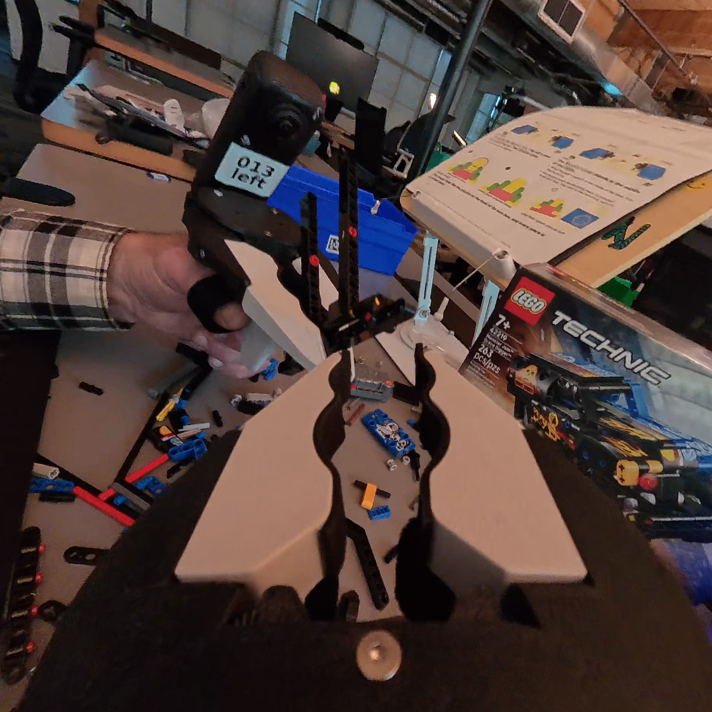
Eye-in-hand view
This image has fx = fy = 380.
Which lies at a shorter distance from the camera: point column 575, row 544 or the stand at pixel column 569, row 169?
Point column 575, row 544 is closer to the camera.
Which is the far one, point column 207, row 503 or point column 411, row 377?
point column 411, row 377
What's the range from the camera to point column 35, row 465 in centimeters?
23.8 cm, roughly.
